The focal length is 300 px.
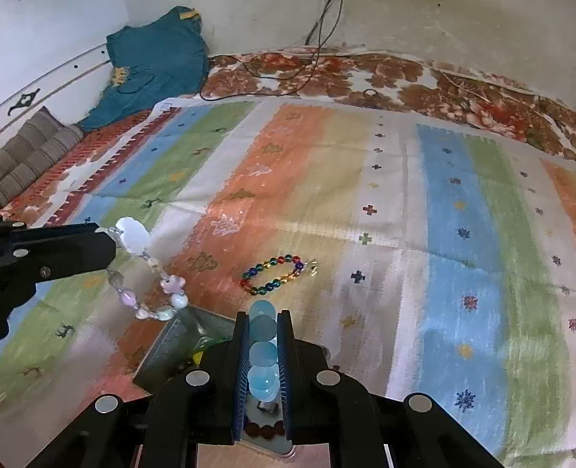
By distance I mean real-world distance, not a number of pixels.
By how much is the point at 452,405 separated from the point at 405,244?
204mm

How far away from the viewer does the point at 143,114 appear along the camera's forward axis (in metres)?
0.768

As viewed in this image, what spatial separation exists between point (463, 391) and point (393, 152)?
16.42 inches

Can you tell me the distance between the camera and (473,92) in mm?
650

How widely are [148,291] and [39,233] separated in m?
0.244

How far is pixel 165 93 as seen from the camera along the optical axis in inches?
30.99

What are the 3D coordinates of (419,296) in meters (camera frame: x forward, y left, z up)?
(0.305, -0.150, -0.068)

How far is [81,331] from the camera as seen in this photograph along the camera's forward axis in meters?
0.286

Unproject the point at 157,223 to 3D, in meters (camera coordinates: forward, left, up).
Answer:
(0.416, 0.195, 0.017)

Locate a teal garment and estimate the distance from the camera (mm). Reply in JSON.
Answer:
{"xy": [153, 62], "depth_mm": 826}

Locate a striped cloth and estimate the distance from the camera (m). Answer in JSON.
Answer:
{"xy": [437, 235], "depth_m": 0.364}

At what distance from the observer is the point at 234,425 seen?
64 millimetres

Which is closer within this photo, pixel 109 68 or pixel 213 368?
pixel 213 368

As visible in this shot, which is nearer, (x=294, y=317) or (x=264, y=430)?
(x=264, y=430)

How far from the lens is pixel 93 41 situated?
0.804 meters

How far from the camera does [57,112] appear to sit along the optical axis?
0.753 metres

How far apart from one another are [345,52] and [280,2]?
28.4cm

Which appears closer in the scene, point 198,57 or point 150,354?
point 150,354

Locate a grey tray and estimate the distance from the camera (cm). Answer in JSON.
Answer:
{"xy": [172, 346], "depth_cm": 24.2}

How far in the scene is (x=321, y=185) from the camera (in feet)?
1.477
